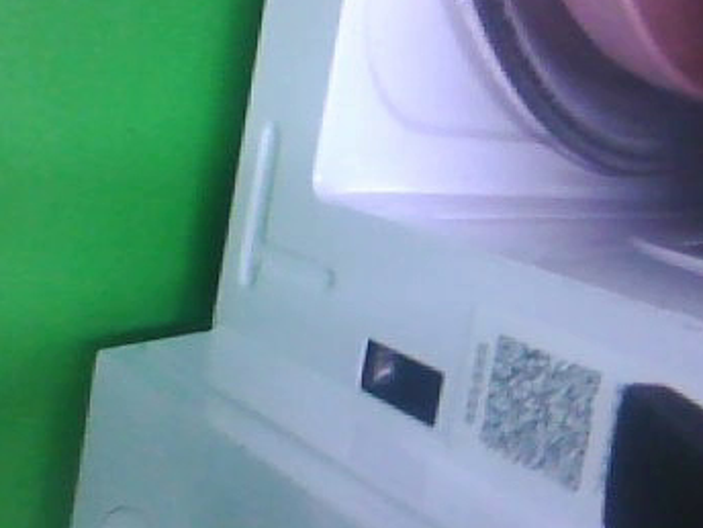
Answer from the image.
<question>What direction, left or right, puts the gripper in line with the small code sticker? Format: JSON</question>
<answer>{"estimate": "right"}</answer>
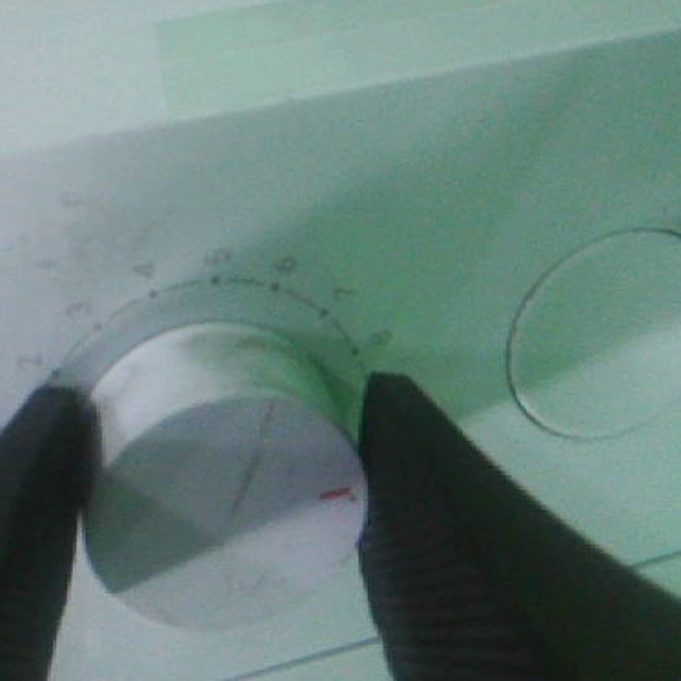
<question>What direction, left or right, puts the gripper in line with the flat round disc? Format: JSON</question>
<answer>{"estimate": "right"}</answer>
